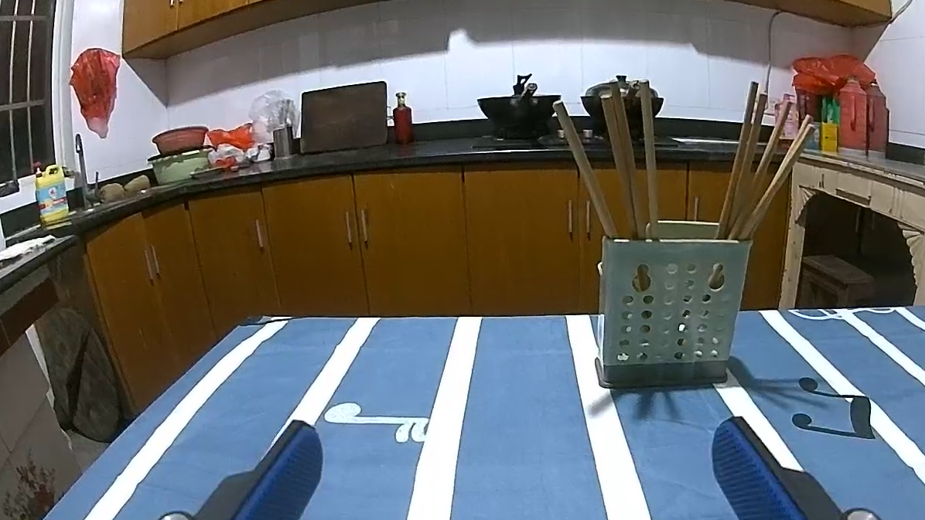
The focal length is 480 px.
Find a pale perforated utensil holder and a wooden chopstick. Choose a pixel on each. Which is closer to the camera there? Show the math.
Pale perforated utensil holder: pixel (668, 300), depth ≈ 40.2 cm
Wooden chopstick: pixel (595, 188), depth ≈ 36.2 cm
Depths: 36.2 < 40.2
Closer: wooden chopstick
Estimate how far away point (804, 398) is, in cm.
38.9
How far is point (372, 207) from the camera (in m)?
1.549
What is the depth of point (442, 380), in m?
0.453
